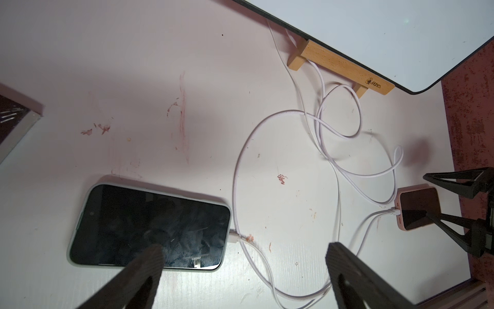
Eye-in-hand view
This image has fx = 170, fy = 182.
**Question:** L/R offset to the phone located at (129, 218) from the tips?
**Answer:** 11.8 centimeters to the left.

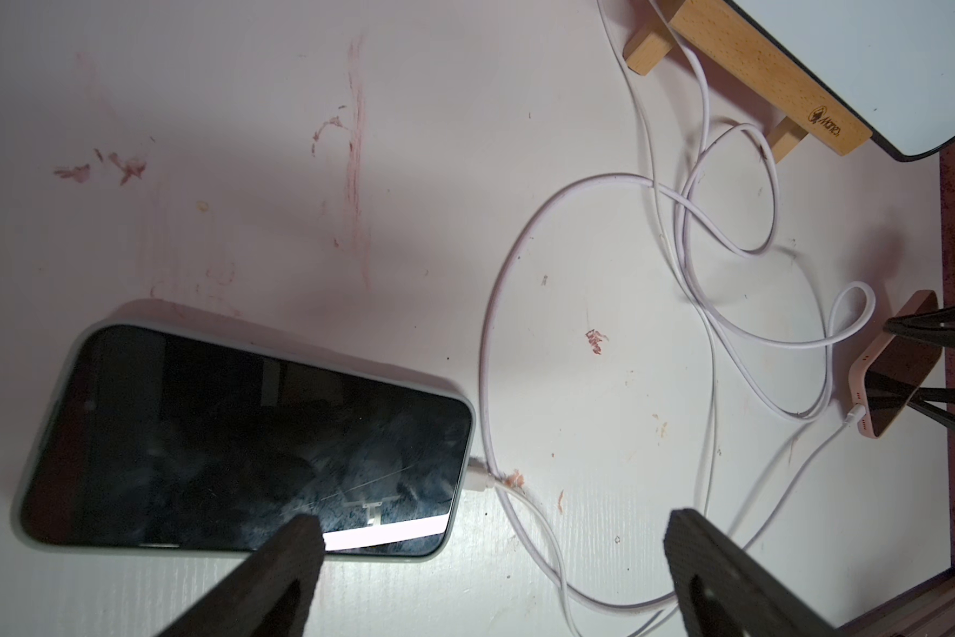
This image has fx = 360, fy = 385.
**Question:** L/R offset to the phone located at (205, 438) from the tips?
**Answer:** 10.8 centimeters to the left.

